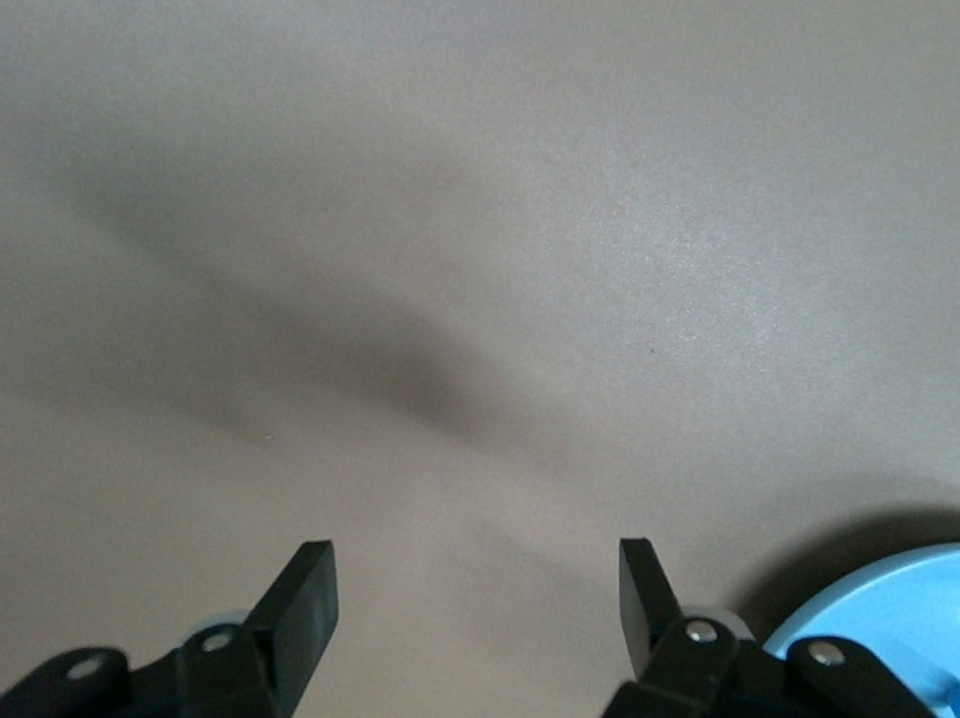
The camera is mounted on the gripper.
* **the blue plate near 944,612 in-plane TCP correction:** right by 185 millimeters; down by 66 millimeters
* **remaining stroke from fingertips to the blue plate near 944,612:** 82 millimeters
